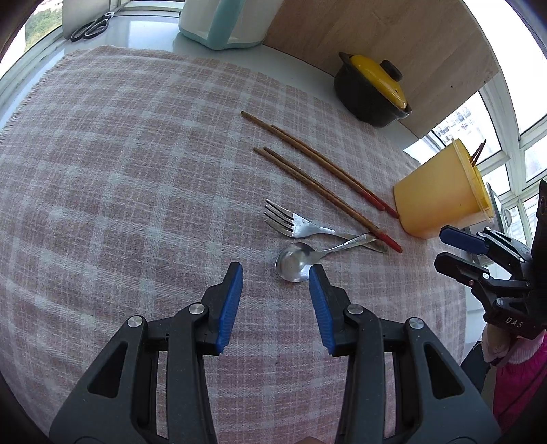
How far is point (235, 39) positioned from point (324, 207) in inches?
11.83

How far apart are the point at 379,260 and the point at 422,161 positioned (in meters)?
0.406

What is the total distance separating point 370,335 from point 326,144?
0.815 ft

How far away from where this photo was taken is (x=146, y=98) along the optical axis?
174 millimetres

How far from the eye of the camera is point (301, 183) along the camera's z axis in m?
0.218

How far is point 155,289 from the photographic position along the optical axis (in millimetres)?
127

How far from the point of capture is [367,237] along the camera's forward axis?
0.232 metres

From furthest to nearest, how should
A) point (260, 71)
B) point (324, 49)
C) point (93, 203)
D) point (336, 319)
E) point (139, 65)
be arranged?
point (324, 49) > point (260, 71) > point (139, 65) > point (93, 203) > point (336, 319)

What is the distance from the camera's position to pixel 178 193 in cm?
16.0

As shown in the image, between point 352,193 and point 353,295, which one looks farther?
point 352,193

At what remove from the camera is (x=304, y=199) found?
0.698 ft

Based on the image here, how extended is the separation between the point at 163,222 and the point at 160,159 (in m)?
0.058

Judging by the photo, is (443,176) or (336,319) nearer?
(336,319)

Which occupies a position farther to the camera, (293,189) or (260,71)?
(260,71)

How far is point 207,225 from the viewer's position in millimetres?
161

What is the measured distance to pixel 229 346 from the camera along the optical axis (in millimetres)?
134

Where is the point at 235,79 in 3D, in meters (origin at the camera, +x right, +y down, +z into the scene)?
(-0.052, -0.184, 0.238)

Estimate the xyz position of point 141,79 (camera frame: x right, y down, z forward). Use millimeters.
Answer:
(-162, -166, 178)

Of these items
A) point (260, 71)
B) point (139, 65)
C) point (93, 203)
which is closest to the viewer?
point (93, 203)

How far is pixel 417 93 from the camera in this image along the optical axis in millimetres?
387

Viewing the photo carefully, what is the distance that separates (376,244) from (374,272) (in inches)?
1.40

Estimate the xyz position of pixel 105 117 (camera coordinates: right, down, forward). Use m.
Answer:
(-0.173, -0.101, 0.146)

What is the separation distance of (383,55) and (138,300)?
1.889 ft
